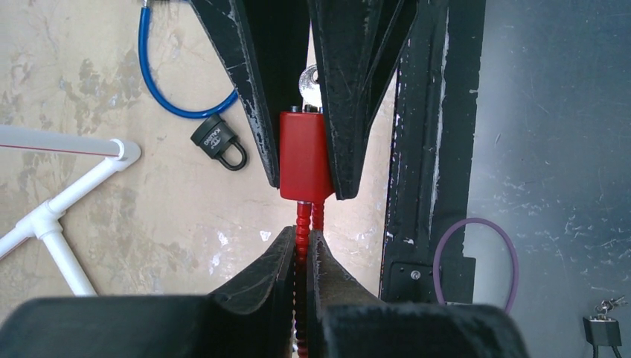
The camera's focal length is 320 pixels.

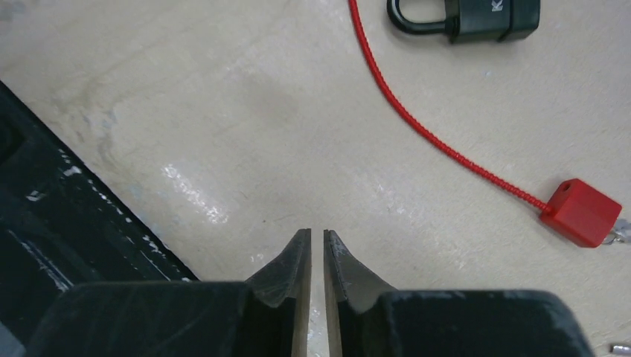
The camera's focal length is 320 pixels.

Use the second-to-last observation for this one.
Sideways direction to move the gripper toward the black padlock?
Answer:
left
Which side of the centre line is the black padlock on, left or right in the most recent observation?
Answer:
right
